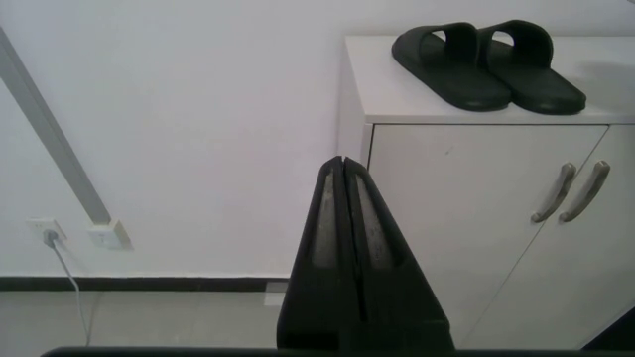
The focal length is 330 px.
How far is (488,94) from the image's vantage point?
11.75 inches

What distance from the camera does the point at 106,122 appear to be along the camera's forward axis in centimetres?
58.6

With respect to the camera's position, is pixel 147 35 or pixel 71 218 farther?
pixel 71 218

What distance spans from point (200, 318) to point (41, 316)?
0.427m

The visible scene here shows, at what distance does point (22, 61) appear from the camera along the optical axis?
1.703 ft

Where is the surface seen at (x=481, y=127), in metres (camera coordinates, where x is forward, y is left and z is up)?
(0.300, -0.157, 0.051)

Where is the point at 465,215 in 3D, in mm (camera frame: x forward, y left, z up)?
(379, -179, -40)

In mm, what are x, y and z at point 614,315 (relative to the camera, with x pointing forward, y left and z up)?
(559, -531, -237)

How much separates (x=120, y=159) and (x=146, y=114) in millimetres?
127

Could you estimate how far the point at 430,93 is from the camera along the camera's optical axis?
32.4 centimetres

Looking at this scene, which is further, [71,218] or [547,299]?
[71,218]

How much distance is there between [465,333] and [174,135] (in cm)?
66.0

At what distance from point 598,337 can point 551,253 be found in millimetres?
362

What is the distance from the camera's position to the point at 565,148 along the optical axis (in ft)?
1.057

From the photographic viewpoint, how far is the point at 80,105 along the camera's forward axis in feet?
1.853

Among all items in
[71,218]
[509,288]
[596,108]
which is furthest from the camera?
[71,218]

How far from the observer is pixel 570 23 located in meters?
0.507

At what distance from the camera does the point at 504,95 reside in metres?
0.299

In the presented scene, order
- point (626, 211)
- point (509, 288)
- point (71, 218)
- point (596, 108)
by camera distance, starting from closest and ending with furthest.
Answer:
point (596, 108), point (626, 211), point (509, 288), point (71, 218)

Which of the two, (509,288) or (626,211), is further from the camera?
(509,288)

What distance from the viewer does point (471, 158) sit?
32.3 centimetres

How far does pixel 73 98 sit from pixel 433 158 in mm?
599

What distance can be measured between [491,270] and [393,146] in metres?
0.284
